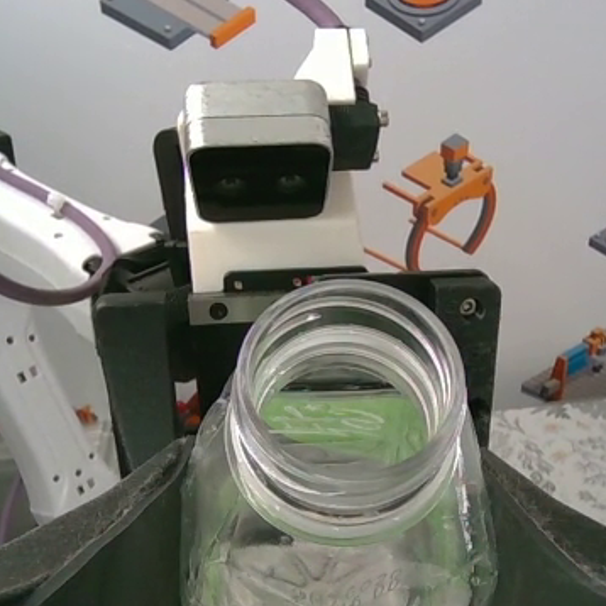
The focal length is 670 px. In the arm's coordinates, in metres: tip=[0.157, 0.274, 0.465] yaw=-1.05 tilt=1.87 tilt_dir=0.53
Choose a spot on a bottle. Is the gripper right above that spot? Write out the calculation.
Bottle: at (341, 557)
Going straight down, the gripper lands at: (334, 458)
Error right in the image: about 0.002 m
Error up in the image: about -0.033 m
Image right, in the arm's axes = (cos(yaw), sin(yaw)) = (cos(-1.05), sin(-1.05)) = (0.498, -0.867)
Image up, in the arm's axes = (-sin(yaw), cos(yaw)) = (0.867, 0.498)
Move = error right * image right + error up * image up = 0.002 * (0.498, -0.867) + (-0.033) * (0.867, 0.498) = (-0.028, -0.018) m
New position = tip + move = (0.157, 0.274) + (-0.028, -0.018) = (0.129, 0.256) m
Length of the move = sqrt((-0.028)^2 + (-0.018)^2) = 0.033 m
Lined up (within 0.02 m)? 0.033 >= 0.02, so no
